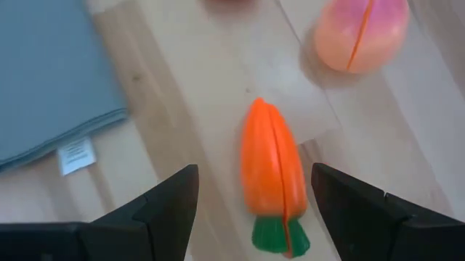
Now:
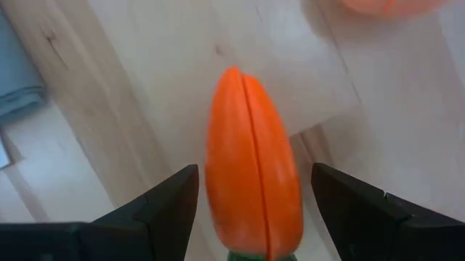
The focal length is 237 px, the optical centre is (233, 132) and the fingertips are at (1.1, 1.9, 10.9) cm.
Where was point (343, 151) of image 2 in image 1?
[331, 157]
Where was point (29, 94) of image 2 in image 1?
[121, 112]
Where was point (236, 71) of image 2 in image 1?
[262, 101]
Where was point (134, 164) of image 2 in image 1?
[184, 162]
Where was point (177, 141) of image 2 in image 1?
[215, 145]
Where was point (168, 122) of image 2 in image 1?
[210, 133]
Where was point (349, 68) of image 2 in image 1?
[331, 104]
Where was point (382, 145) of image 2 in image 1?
[357, 154]
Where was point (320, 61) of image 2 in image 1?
[313, 99]
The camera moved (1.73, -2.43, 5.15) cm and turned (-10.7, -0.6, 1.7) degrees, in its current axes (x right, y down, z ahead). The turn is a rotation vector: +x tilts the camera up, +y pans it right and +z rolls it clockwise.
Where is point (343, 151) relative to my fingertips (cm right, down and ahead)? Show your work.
Same point in image 1: (331, 157)
Lens distortion: small
Without the rotation = (331, 157) rotated by (10.7, 0.6, -1.7) degrees = (334, 110)
Disparity in y = 110 - 151 = -41 px
Pixels from centre = 110 - 132 = -22 px
Depth = (focal length * move down - pixels from centre * move ahead) / disparity = (237 * (-2.43) - (-22) * 5.15) / (-41) = (-575.91 - (-113.3)) / (-41) = -462.61 / (-41) = 11.3 cm
Right of the camera = (x - centre x) * depth / focal length = (343 - 233) * 11.3 / 237 = 5.2 cm
Down from the camera = (y - centre y) * depth / focal length = (151 - 132) * 11.3 / 237 = 0.9 cm
Offset = (right, down, depth) - fingertips = (5.2, 0.9, 11.3) - (1.1, 1.9, 10.9) = (4.1, -1.0, 0.4) cm
Between the fingers? maybe
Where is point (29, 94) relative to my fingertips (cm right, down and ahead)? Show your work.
Same point in image 1: (121, 112)
Lens distortion: small
Without the rotation = (121, 112) rotated by (10.7, 0.6, -1.7) degrees = (119, 70)
Disparity in x = 119 - 29 = 90 px
Pixels from centre = 119 - 233 = -114 px
Depth = (focal length * move right - pixels from centre * move ahead) / disparity = (237 * 1.73 - (-114) * 5.15) / 90 = (410.01 - (-587.1)) / 90 = 997.11 / 90 = 11.1 cm
Right of the camera = (x - centre x) * depth / focal length = (29 - 233) * 11.1 / 237 = -9.6 cm
Down from the camera = (y - centre y) * depth / focal length = (94 - 132) * 11.1 / 237 = -1.8 cm
Offset = (right, down, depth) - fingertips = (-9.6, -1.8, 11.1) - (1.1, 1.9, 10.9) = (-10.7, -3.7, 0.2) cm
Between the fingers? no
